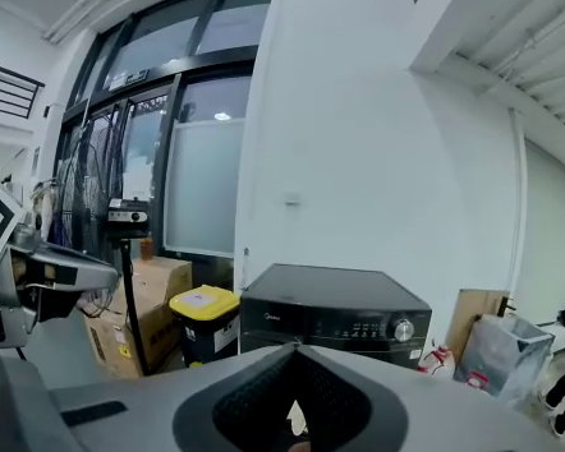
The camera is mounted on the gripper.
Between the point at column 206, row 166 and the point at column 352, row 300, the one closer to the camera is the point at column 352, row 300.
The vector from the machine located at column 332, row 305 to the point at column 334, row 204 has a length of 85.2cm.
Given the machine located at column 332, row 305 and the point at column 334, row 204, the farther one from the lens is the point at column 334, row 204.
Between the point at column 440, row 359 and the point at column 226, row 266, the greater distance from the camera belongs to the point at column 226, row 266.
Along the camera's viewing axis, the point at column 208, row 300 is 112.5cm out.
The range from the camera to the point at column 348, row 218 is 122.3cm.
